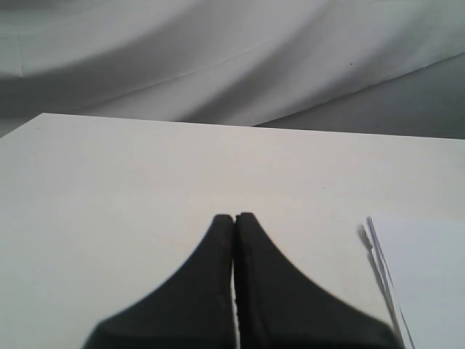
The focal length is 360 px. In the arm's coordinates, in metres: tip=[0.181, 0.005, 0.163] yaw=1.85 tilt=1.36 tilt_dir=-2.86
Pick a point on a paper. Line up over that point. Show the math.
Paper: at (429, 276)
Where the gripper would land: below the image
Error right in the image ≈ 0.190 m
Error up in the image ≈ 0.142 m
Image right, in the arm's axes = (cos(yaw), sin(yaw)) = (cos(1.85), sin(1.85)) = (-0.276, 0.961)
Image up, in the arm's axes = (-sin(yaw), cos(yaw)) = (-0.961, -0.276)
Move = error right · image right + error up · image up = 0.190 · (-0.276, 0.961) + 0.142 · (-0.961, -0.276) = (-0.189, 0.143) m
Goal = tip + move = (0.181, 0.005) + (-0.189, 0.143) = (-0.008, 0.148) m
Distance to move = √((-0.189)² + 0.143²) = 0.237 m
Already lined up (within 0.02 m)? 0.237 ≥ 0.02, so no
